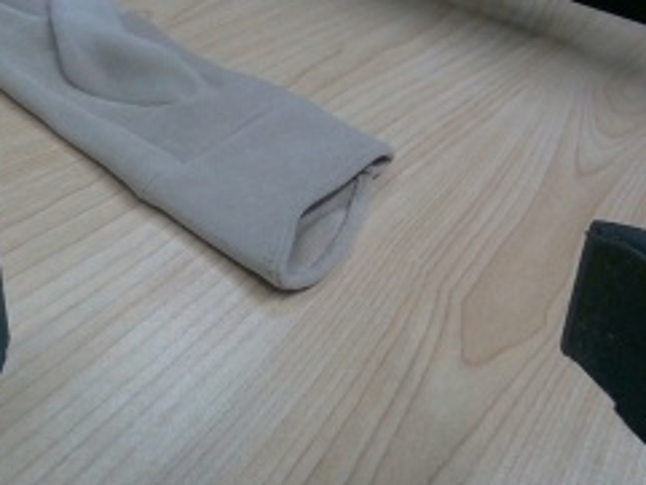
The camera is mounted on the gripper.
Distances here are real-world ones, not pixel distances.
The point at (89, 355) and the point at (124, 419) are 20mm apart.
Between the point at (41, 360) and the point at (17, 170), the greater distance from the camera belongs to the point at (17, 170).
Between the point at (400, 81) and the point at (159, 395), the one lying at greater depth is the point at (400, 81).
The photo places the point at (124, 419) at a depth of 130mm.
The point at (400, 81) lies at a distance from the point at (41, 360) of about 221mm.
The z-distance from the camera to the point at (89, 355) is 140mm.
